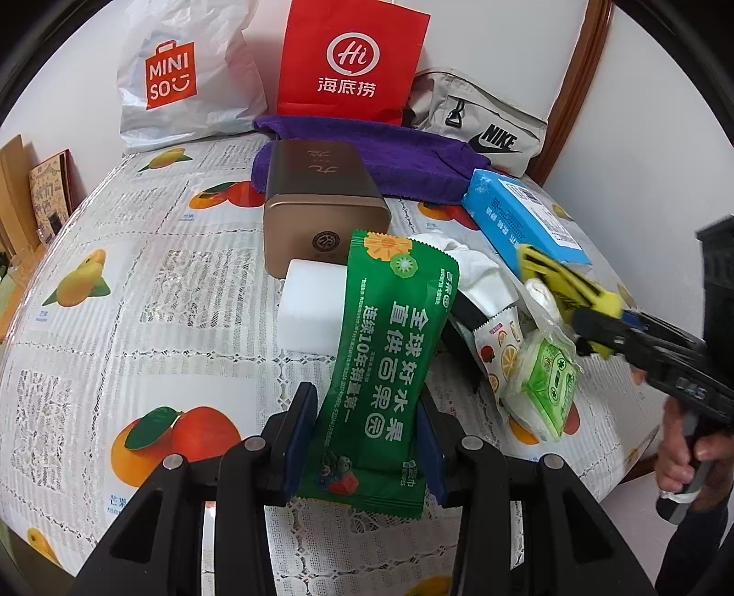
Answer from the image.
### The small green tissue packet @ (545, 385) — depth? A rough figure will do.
Around 6 inches.

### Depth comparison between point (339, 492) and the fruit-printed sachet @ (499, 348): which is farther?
The fruit-printed sachet @ (499, 348).

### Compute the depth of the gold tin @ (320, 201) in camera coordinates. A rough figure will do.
Around 6 inches.

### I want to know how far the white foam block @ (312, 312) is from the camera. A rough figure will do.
Around 6 inches.

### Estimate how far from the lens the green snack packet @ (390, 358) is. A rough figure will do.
Around 4 inches.

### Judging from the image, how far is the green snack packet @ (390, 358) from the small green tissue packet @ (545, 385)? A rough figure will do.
Around 4 inches.

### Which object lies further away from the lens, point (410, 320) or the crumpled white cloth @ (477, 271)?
The crumpled white cloth @ (477, 271).

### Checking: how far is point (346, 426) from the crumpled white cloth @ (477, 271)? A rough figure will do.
Around 5 inches.

